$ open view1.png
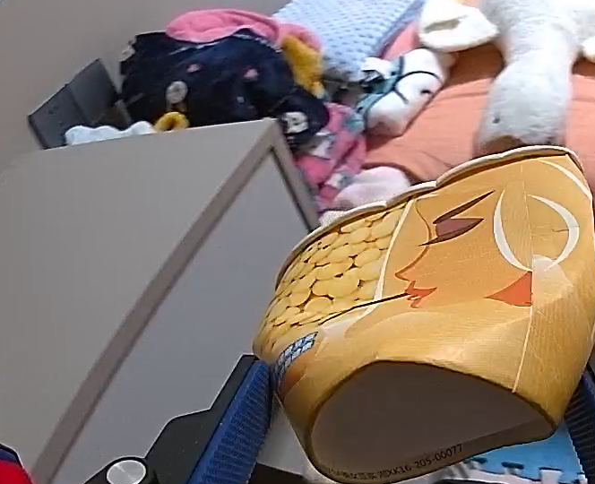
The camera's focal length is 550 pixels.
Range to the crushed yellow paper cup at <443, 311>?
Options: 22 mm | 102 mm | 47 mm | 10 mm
102 mm
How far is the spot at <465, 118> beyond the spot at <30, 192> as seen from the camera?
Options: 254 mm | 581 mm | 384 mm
254 mm
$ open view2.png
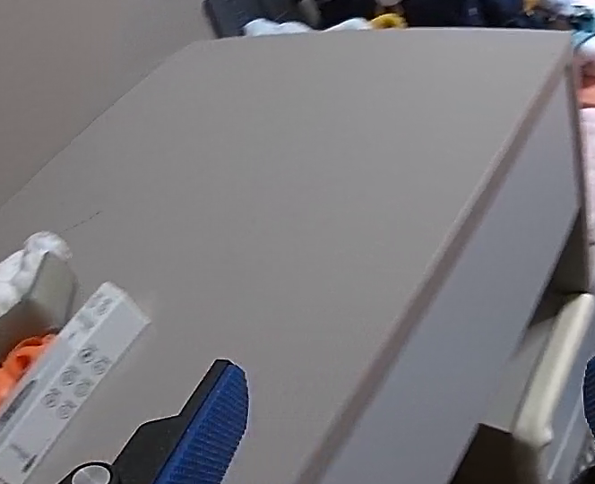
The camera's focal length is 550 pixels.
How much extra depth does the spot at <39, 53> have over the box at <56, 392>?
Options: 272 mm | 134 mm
272 mm
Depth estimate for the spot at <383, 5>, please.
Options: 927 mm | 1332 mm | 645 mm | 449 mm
645 mm
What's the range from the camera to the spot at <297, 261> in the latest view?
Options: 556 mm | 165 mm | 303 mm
303 mm
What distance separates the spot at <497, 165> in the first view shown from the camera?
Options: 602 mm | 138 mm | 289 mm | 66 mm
138 mm
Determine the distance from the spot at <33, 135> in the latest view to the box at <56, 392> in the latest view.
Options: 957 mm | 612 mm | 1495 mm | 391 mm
391 mm
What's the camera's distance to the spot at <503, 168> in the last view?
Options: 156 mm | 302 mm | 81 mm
302 mm
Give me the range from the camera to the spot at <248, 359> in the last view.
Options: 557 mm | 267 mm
267 mm
